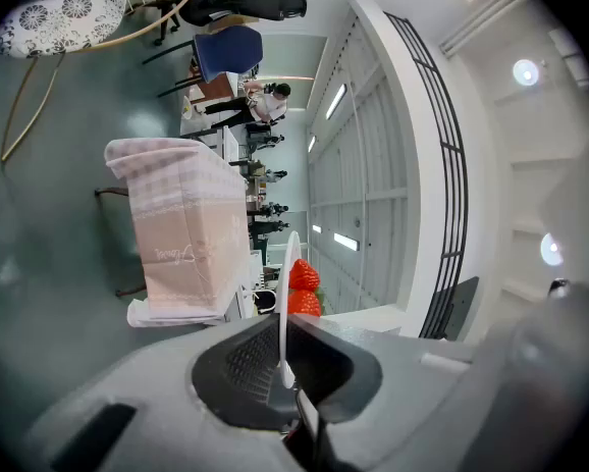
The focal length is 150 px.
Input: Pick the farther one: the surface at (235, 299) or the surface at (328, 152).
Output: It's the surface at (328, 152).
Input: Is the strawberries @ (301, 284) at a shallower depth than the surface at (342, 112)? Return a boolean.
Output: True
